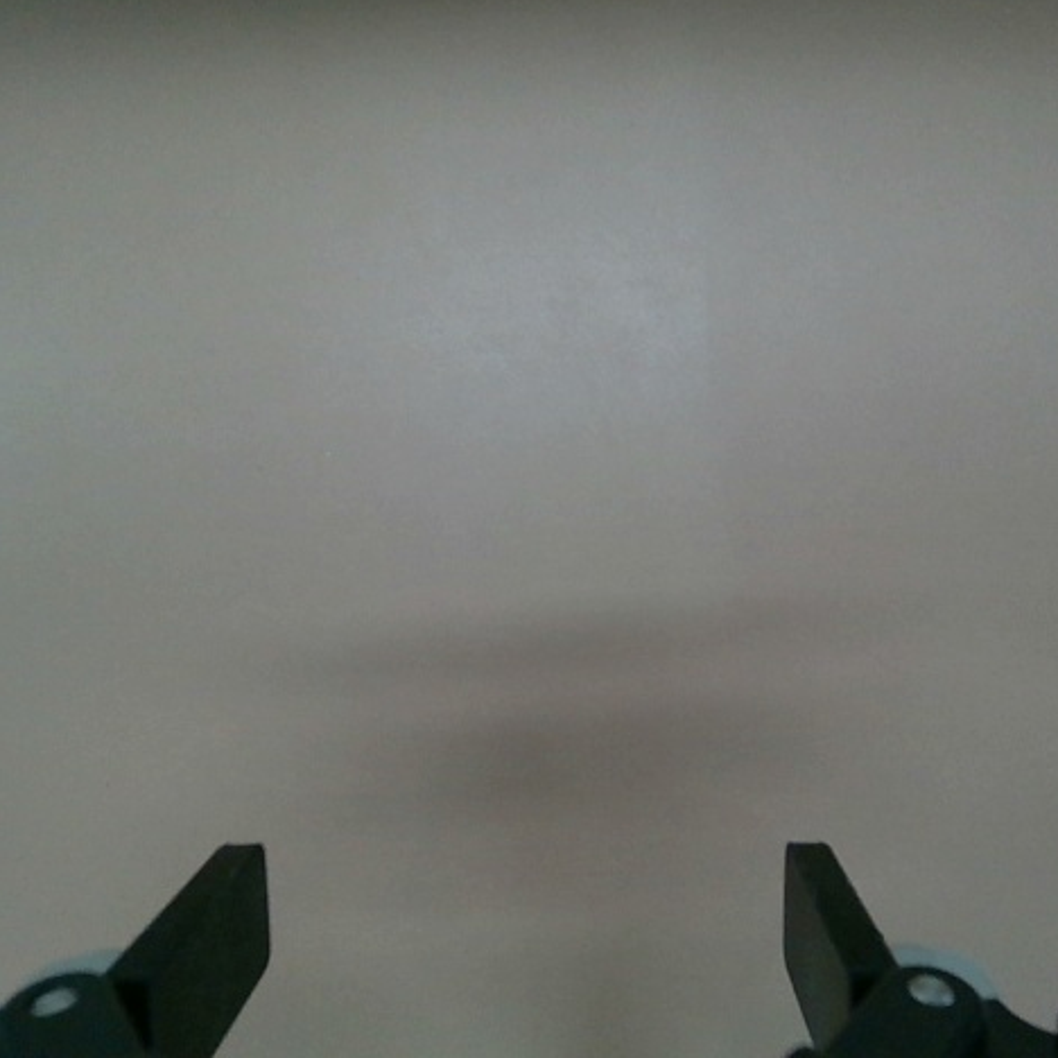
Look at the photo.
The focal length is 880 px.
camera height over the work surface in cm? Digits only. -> 61.1
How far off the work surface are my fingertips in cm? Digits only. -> 45.4
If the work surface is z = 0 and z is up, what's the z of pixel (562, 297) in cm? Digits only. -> 0.0
